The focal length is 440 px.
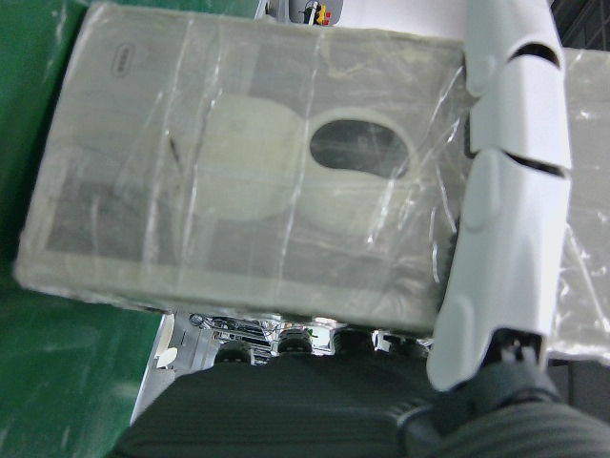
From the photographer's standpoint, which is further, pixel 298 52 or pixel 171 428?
pixel 298 52

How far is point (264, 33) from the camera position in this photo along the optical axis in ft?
0.355

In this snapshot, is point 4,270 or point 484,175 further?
point 4,270

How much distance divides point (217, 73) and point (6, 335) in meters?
0.087

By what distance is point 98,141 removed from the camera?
0.335ft

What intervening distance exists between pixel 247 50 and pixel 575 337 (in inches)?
3.97

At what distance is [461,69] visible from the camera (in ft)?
0.333

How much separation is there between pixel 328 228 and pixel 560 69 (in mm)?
53

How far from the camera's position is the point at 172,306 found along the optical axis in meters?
0.104

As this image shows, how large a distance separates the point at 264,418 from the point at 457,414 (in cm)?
3.4

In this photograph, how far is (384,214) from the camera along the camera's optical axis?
0.096 metres

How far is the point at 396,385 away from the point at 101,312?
0.407 feet

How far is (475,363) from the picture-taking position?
0.073m

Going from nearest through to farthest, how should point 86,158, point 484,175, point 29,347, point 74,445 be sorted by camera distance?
point 484,175
point 86,158
point 29,347
point 74,445

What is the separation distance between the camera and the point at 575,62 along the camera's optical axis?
11.2 cm

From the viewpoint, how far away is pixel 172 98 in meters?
0.104

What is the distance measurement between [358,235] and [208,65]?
5.5 centimetres

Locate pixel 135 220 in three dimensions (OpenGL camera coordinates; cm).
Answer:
(-3.8, 0.3, -9.9)

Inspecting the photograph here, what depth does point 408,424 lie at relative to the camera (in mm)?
75

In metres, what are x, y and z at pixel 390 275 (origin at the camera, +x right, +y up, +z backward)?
(0.018, -0.009, -0.094)

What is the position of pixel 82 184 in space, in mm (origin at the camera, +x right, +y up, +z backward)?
(-51, 11, -100)

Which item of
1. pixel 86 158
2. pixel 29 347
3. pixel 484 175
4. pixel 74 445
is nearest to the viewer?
pixel 484 175

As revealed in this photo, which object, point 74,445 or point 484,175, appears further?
point 74,445
